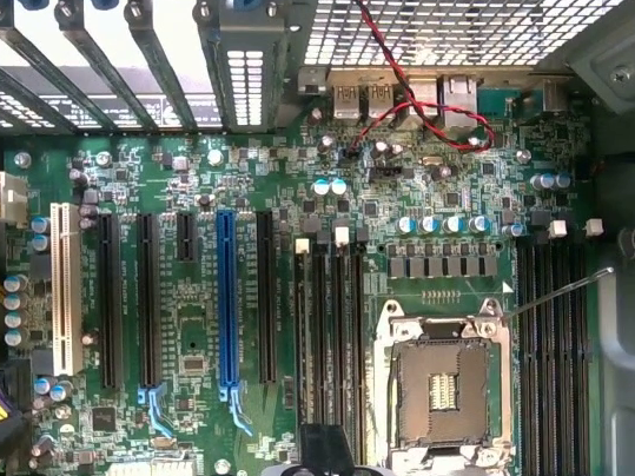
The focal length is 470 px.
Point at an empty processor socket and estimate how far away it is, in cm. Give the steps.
Pixel: (441, 388)
Opposite edges: (442, 342), (442, 445)
Span in pixels = 445 - 342 = 103 px
Actual span ≈ 5.7 cm
Distance = focal length · actual span / span in pixels = 470 · 5.7 / 103 = 26.0 cm
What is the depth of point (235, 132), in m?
0.247
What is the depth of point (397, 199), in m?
0.253
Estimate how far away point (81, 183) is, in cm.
23.9
